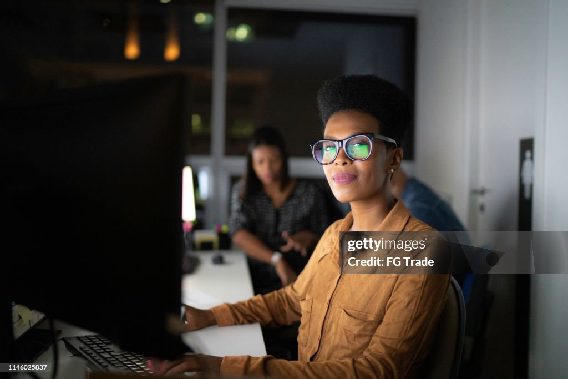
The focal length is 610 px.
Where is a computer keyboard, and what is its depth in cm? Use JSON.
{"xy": [105, 354], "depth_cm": 134.5}
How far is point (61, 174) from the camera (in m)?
1.080
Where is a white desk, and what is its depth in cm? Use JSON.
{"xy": [217, 293], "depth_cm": 184.7}
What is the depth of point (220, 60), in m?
3.142
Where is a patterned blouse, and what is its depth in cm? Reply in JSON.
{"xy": [278, 222], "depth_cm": 241.0}
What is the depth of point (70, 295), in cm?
108.7
